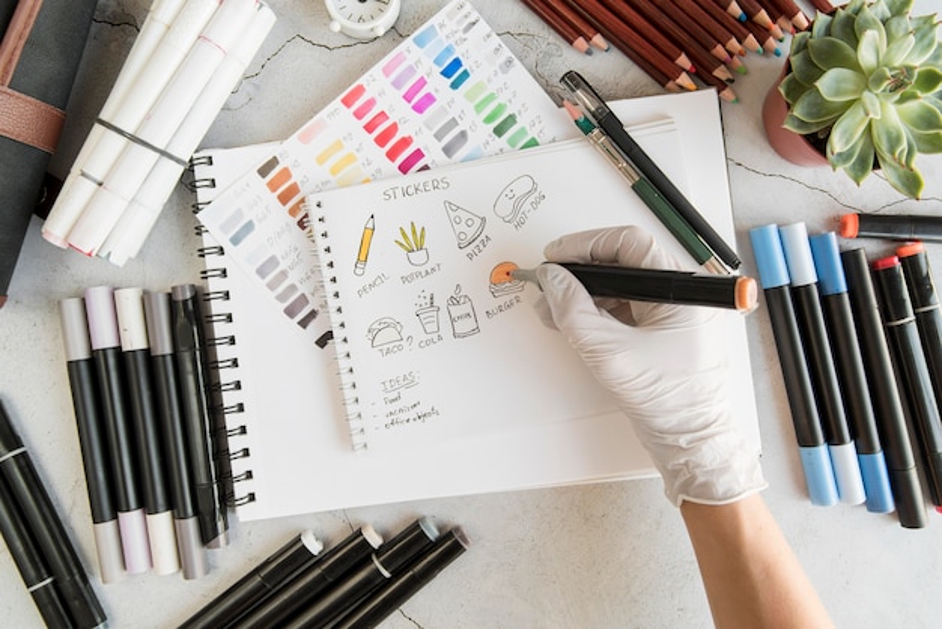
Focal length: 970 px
Depth reading at the pink plant pot? Tell me briefly. About 50.0 centimetres.
Work out how long the marker cap at 109,551 is. Tell me briefly. Roughly 3.2 centimetres at its longest.
Check whether the marker cap at 109,551 measures more than 3 centimetres from side to side. No
How far from the camera would you say the marker barrel at 884,390 is? Tell me briefly. The camera is 50.7 centimetres from the marker barrel at 884,390.
I'd like the real length of the marker barrel at 884,390, please. Tell me briefly. 14.9 centimetres, roughly.
How far is the blue marker at 850,370 from where the picture was taken? Tell me briefly. Its depth is about 50.7 centimetres.
teleop here, will the marker barrel at 884,390 fit between the pads at 3 centimetres open? Yes
Quick check: width of the blue marker at 850,370? Tell me briefly. 1.3 centimetres wide.
